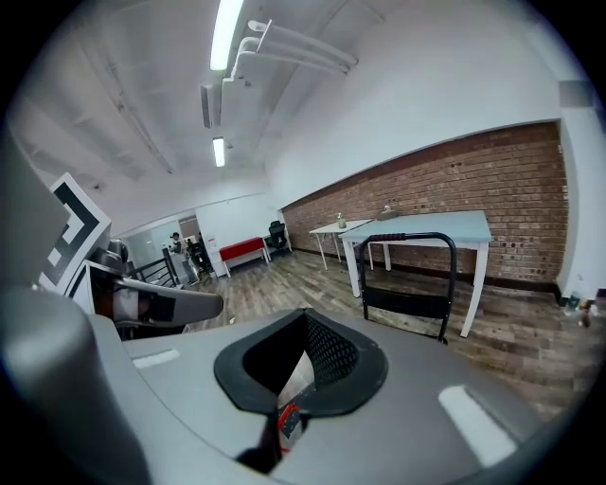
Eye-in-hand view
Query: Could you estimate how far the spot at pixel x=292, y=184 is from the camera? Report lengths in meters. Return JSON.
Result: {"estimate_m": 3.24}
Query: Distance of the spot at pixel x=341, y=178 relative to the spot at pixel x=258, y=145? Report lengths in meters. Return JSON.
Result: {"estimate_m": 2.69}
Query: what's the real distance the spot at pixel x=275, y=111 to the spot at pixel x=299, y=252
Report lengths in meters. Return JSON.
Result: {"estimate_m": 3.44}
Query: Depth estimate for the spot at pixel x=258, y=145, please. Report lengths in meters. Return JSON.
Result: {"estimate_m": 3.25}
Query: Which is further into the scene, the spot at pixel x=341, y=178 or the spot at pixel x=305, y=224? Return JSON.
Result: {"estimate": "spot at pixel x=305, y=224"}
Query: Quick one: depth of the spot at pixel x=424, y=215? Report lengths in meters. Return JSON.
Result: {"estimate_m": 1.20}
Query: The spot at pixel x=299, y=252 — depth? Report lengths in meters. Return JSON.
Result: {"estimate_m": 4.04}
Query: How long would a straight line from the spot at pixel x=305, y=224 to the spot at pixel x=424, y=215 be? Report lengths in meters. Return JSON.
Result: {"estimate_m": 2.65}
